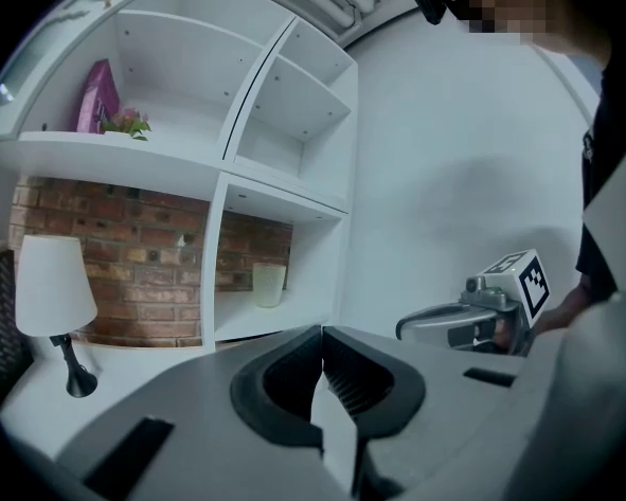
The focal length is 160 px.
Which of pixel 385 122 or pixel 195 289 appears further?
pixel 385 122

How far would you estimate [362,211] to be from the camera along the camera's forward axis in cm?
57.7

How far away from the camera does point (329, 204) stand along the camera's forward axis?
343mm

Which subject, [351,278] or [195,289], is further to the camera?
[351,278]

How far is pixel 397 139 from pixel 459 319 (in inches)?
24.54

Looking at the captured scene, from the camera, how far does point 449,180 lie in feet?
1.169

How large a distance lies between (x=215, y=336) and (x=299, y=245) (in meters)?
0.348

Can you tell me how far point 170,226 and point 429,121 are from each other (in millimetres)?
904

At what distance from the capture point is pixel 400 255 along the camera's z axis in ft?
1.512

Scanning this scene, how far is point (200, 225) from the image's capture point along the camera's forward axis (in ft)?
1.437

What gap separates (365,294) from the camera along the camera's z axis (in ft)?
1.758

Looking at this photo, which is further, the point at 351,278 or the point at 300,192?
the point at 351,278

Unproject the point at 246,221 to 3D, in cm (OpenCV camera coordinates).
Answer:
(-23.2, -9.9, 52.8)

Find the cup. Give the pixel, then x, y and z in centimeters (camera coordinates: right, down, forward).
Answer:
[268,284], at (-9.7, 7.4, 34.0)

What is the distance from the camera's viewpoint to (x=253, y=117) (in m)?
0.416

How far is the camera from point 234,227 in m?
0.505

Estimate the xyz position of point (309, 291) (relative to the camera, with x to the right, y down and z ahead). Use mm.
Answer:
(-9, 117, 445)

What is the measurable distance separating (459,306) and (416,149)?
1.721 ft
